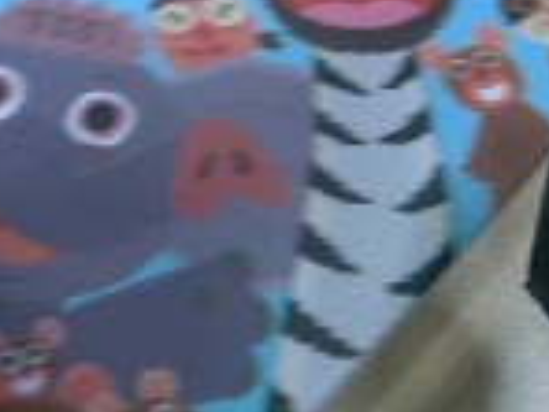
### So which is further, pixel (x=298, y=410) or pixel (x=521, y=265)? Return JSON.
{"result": "pixel (x=521, y=265)"}

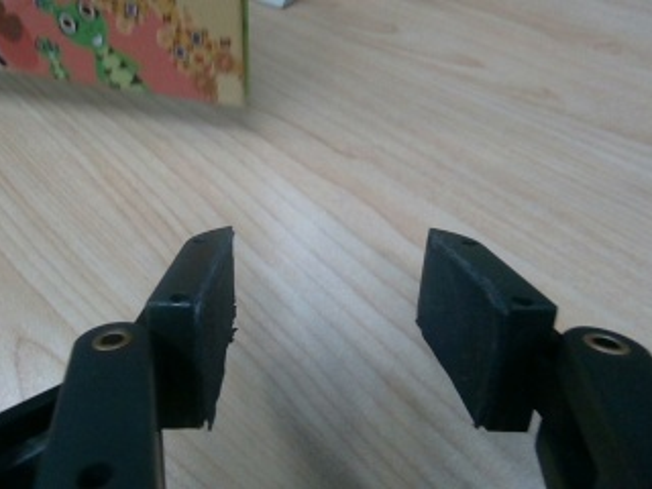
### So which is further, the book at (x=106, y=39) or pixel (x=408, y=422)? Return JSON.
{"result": "book at (x=106, y=39)"}

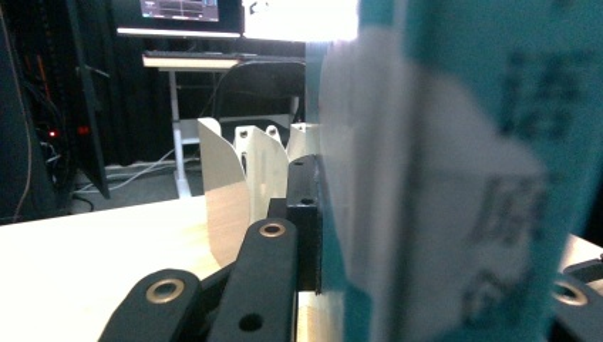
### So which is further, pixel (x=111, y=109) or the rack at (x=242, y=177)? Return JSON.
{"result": "pixel (x=111, y=109)"}

